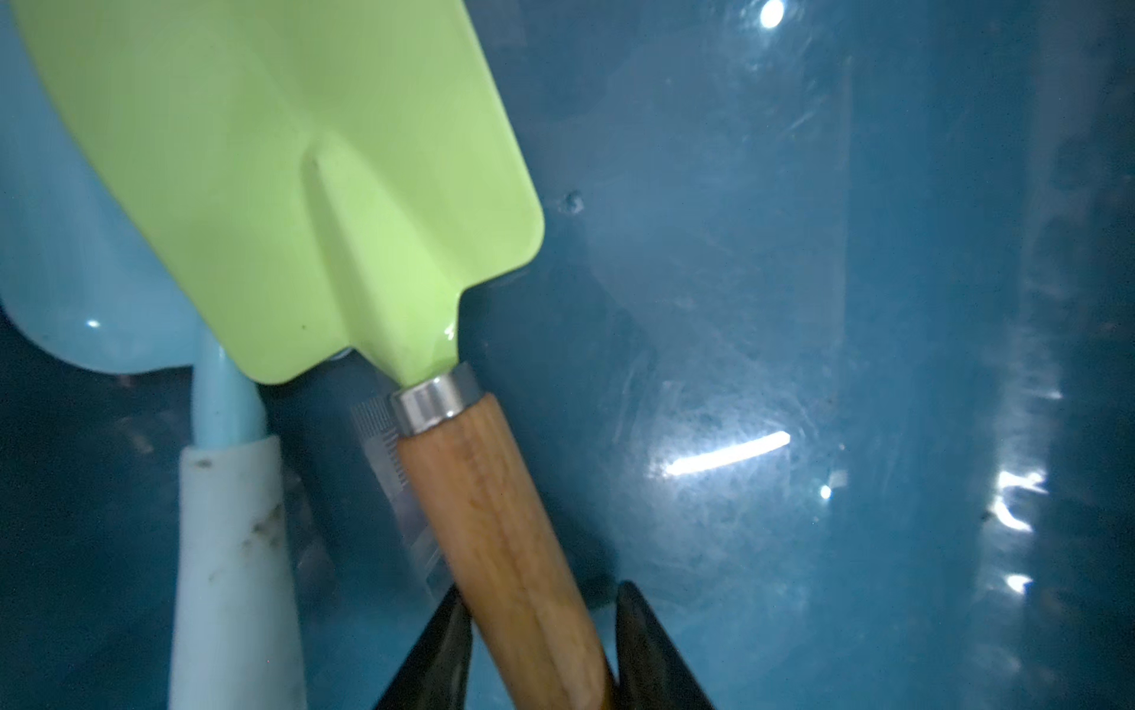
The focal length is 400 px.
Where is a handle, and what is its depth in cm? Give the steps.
Location: (463, 462)
Opposite edges: (459, 589), (559, 546)
Apparent size = sqrt((559 - 459)^2 + (589 - 546)^2) = 109 px
Actual size: about 2.0 cm
Distance = focal length * actual size / apparent size = 400 * 2.0 / 109 = 7.3 cm
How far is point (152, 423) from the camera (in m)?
0.094
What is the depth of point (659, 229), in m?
0.084
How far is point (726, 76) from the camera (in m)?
0.077
